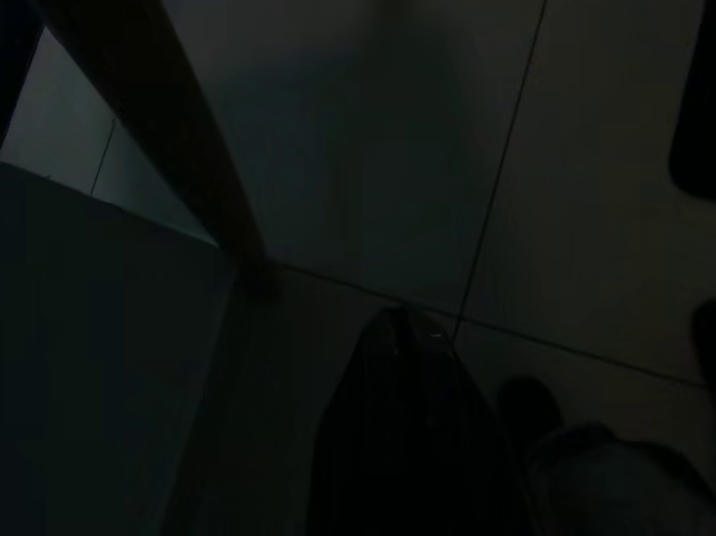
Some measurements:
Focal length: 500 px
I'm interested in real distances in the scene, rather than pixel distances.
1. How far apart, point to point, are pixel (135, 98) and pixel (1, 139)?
Approximately 0.701 m
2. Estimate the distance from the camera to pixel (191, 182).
Approximately 0.336 m
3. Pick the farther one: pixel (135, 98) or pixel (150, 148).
Pixel (150, 148)
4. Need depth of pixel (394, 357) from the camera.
Approximately 0.081 m
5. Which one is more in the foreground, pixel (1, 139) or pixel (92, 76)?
Pixel (92, 76)
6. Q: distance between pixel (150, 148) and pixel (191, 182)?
Approximately 0.045 m
